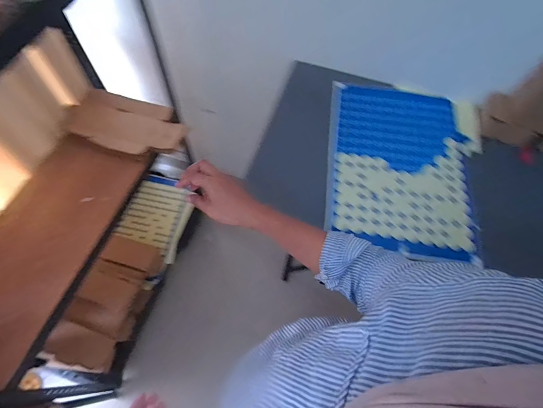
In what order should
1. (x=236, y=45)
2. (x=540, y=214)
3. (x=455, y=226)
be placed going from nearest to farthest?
(x=455, y=226), (x=540, y=214), (x=236, y=45)

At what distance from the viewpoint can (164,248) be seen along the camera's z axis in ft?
4.627

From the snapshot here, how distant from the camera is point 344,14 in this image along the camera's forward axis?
1.699 m

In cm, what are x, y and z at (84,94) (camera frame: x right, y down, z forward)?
(-62.1, -36.4, 104.8)

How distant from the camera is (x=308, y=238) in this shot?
0.484 metres

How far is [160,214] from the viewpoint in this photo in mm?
1433

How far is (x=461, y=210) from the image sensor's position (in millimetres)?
717

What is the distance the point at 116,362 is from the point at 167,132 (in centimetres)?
91.6

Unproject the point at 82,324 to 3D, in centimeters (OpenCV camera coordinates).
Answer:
(-65.1, 41.4, 109.1)

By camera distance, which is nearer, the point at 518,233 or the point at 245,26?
the point at 518,233

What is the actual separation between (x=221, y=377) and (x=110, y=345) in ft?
1.706

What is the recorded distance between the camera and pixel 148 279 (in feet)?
4.304

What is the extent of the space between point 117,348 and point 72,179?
0.716m

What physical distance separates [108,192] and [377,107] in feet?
2.768

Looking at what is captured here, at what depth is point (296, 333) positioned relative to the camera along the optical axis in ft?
1.529

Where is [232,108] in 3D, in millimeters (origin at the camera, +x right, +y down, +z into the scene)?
(-156, -386, 1280)

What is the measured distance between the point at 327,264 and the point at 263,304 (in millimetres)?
1079

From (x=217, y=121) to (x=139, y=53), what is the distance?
1.321 ft

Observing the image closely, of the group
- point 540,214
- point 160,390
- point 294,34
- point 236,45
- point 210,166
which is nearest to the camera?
point 210,166

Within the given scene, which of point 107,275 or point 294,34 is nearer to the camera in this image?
point 294,34

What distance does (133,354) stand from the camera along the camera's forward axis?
4.205 feet

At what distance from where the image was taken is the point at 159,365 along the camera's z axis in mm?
1323

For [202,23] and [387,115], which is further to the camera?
[202,23]
